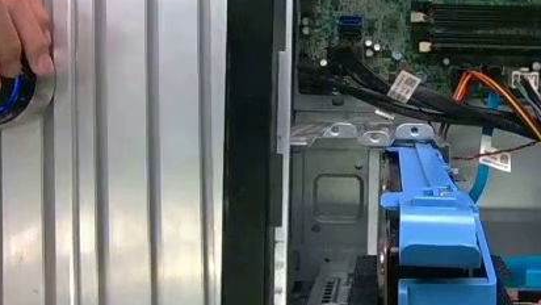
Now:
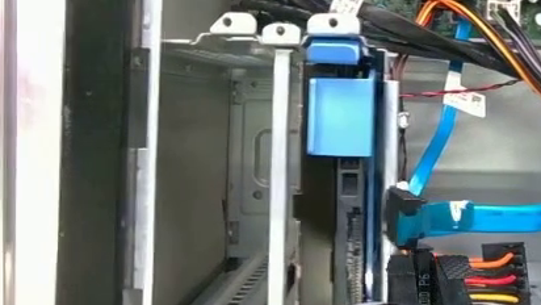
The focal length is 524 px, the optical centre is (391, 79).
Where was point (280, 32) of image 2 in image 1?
[374, 137]
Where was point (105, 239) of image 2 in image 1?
[256, 295]
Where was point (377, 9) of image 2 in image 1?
[426, 89]
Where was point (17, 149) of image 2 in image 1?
[109, 190]
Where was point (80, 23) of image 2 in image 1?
[235, 138]
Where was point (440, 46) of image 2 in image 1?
[476, 118]
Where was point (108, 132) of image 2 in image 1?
[256, 217]
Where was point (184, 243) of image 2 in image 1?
hidden
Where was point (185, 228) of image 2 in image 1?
hidden
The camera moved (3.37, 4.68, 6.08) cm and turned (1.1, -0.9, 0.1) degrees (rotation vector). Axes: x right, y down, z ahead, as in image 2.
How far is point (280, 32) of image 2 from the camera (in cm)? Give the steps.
Same point in image 1: (374, 137)
Lens distortion: small
Corrected for the turn = (374, 137) rotated by (-1.1, 0.9, -0.1) degrees = (382, 147)
Parallax in y = 147 - 32 = 115 px
Pixels from centre = 147 - 79 = 68 px
Depth = (focal length · move down - pixels from centre · move ahead) / parallax = (524 · 4.68 - 68 · 6.08) / 115 = (2452.32 - 413.44) / 115 = 2038.88 / 115 = 17.7 cm
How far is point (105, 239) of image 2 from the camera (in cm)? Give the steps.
Same point in image 1: (256, 295)
Lens distortion: small
Corrected for the turn = (256, 295) rotated by (-1.1, 0.9, -0.1) degrees = (264, 306)
Parallax in x = 264 - 105 = 159 px
Pixels from centre = 264 - 391 = -127 px
Depth = (focal length · move right - pixels from centre · move ahead) / parallax = (524 · 3.37 - (-127) · 6.08) / 159 = (1765.88 - (-772.16)) / 159 = 2538.04 / 159 = 16.0 cm
